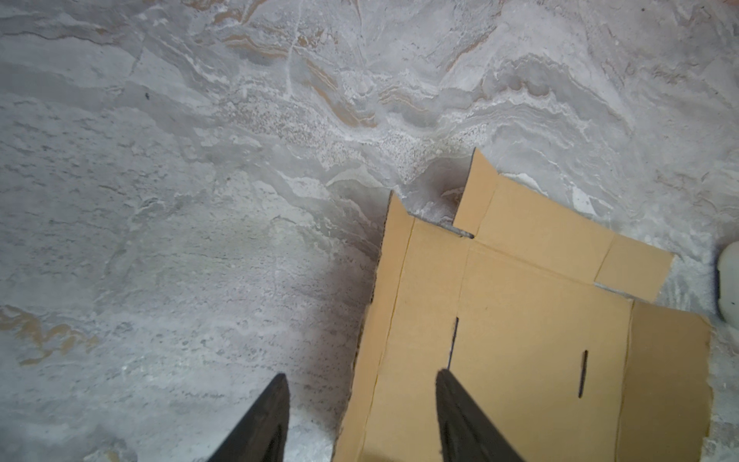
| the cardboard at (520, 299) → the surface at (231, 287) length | 8.3 inches |
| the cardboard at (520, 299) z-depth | 8.2 inches |
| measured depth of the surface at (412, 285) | 7.0 inches |
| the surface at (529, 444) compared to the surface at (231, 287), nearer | the surface at (231, 287) |
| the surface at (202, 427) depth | 5.4 inches |
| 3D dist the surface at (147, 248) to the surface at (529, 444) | 11.6 inches |
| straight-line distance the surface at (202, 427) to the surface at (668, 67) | 21.5 inches |
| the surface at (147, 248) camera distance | 5.2 inches |
